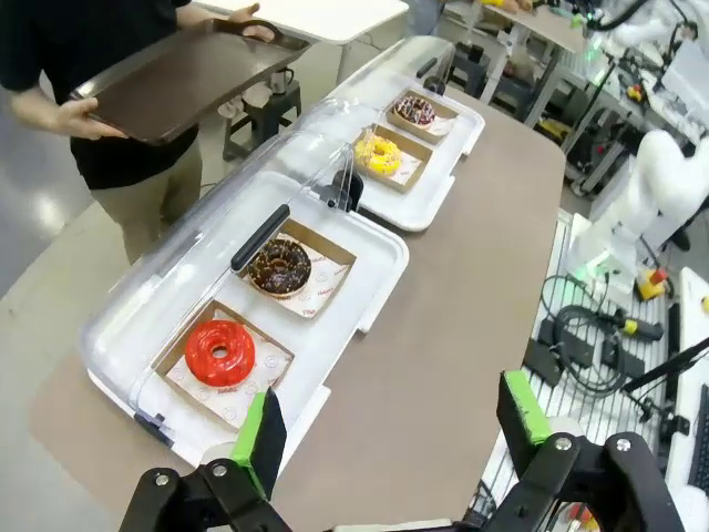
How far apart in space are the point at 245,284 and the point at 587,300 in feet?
2.642

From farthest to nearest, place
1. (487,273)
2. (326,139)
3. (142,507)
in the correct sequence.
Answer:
(487,273)
(326,139)
(142,507)

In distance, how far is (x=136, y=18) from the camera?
0.573 meters

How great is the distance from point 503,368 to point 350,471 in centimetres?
28.6

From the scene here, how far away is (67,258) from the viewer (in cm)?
139.0

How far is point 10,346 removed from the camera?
3.745 ft

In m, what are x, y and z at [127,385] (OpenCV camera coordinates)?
(-0.205, 0.103, 0.317)

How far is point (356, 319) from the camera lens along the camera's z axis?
0.575 metres

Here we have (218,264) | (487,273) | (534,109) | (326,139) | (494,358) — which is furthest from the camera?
(534,109)

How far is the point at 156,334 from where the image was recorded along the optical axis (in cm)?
34.6

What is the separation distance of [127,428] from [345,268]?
39.0cm

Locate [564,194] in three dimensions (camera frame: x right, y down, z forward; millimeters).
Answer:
(1354, -492, 2287)

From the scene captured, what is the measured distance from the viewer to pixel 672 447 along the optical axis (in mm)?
640

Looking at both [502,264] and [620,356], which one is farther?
[620,356]

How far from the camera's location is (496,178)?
0.822 meters

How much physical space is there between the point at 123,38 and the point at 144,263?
511 millimetres

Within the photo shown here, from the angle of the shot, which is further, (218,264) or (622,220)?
(622,220)

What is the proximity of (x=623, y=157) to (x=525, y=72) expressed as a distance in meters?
0.817

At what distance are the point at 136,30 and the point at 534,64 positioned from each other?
2.379m

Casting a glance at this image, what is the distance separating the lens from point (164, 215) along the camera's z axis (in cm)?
104.5

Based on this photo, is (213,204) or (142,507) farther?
(213,204)

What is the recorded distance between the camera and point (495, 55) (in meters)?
2.371

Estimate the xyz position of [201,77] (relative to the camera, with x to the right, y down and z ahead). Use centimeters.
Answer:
(-25.8, -33.2, 59.6)
